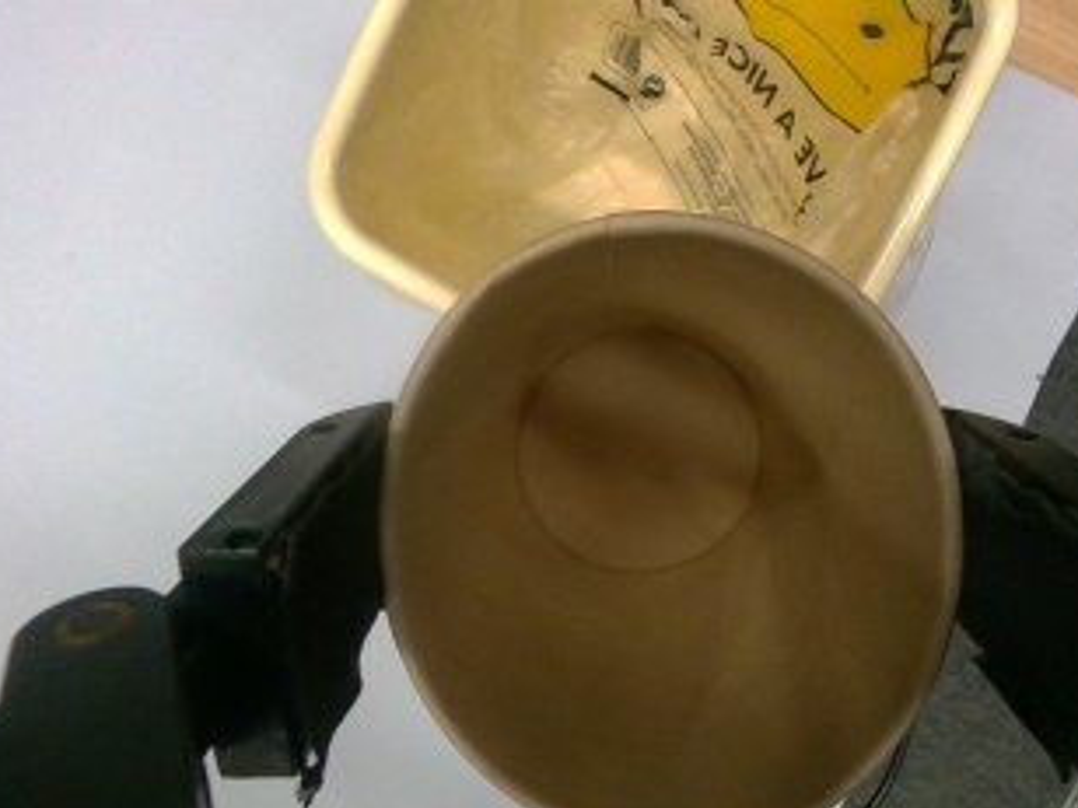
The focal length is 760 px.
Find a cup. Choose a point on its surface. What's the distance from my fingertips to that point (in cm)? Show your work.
Where the fingertips would meet: pixel (643, 463), depth ≈ 11.2 cm
Cup: pixel (666, 526), depth ≈ 16.5 cm
Forward = object depth - fingertip depth = 16.5 - 11.2 = 5.3 cm
Right of the fingertips ≈ 0.9 cm
Down from the fingertips ≈ 1.7 cm
Straight-line distance = sqrt(forward^2 + right^2 + down^2) = sqrt(5.3^2 + 0.9^2 + 1.7^2) = 5.6 cm
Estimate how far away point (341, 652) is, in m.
0.08
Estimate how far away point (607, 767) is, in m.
0.09
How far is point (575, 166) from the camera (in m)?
0.34
